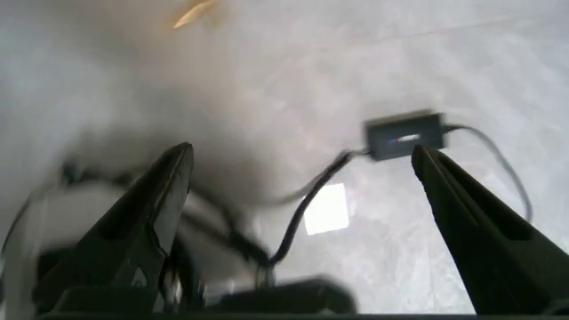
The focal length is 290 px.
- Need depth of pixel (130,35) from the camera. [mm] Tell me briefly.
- The range from the camera to pixel (130,35) is 754 mm.
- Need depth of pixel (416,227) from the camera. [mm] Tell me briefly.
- The range from the camera to pixel (416,227) is 829 mm.
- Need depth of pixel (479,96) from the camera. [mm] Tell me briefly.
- The range from the camera to pixel (479,96) is 800 mm.
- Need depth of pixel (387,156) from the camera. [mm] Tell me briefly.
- The range from the camera to pixel (387,156) is 779 mm.
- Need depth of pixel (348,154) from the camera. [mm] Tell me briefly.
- The range from the camera to pixel (348,154) is 825 mm.
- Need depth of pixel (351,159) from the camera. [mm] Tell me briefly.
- The range from the camera to pixel (351,159) is 803 mm.
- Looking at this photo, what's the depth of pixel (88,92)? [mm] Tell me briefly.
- The distance between the lens and pixel (88,92) is 760 mm.
